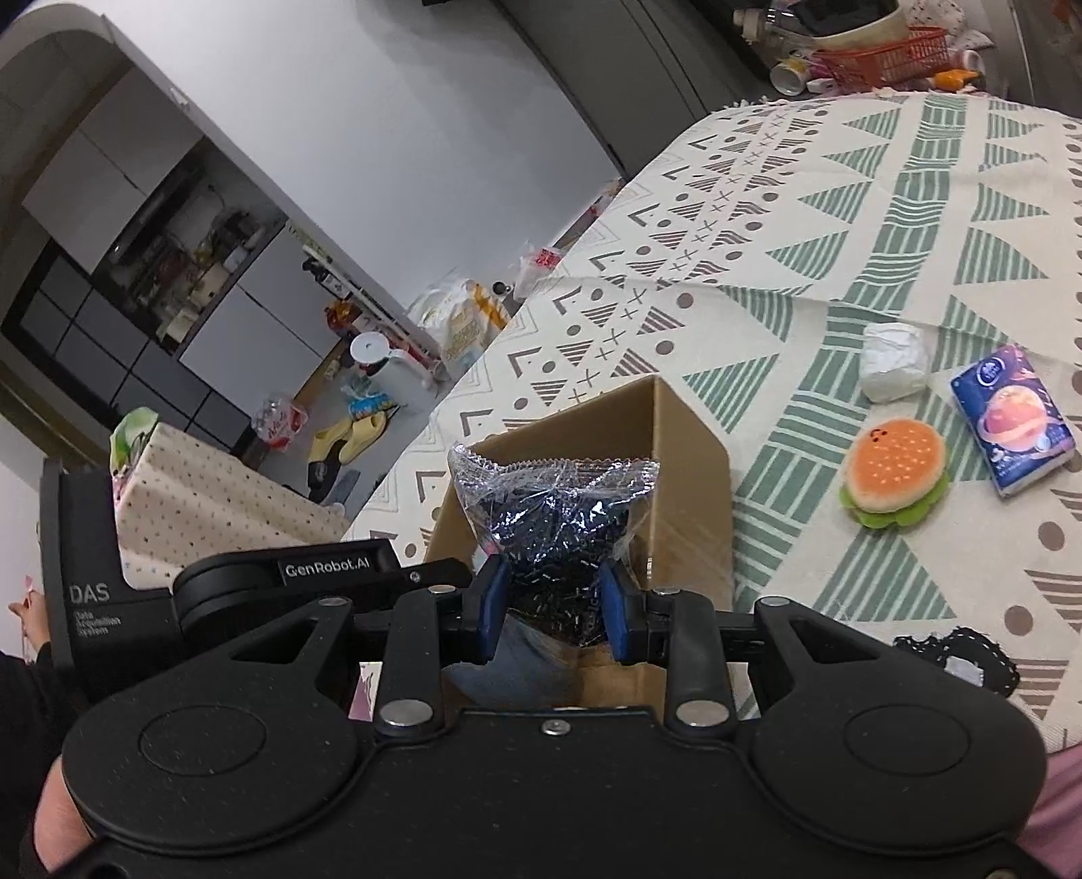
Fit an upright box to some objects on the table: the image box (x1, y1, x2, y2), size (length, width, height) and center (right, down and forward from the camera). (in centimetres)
hamburger toy: [840, 419, 949, 529]; [6.0, 4.5, 3.2]; [17.8, 2.1, 20.8] cm
white wrapped item: [859, 323, 930, 403]; [4.5, 3.5, 3.2]; [20.6, -4.4, 24.1] cm

